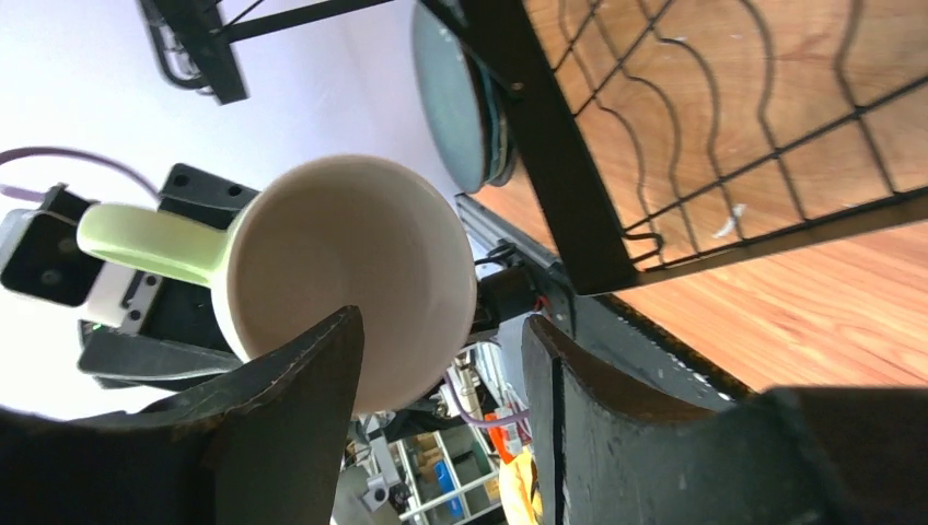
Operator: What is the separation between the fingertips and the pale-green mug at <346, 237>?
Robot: 56 millimeters.
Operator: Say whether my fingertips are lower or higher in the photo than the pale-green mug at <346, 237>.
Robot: Lower.
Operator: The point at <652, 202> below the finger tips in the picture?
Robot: No.
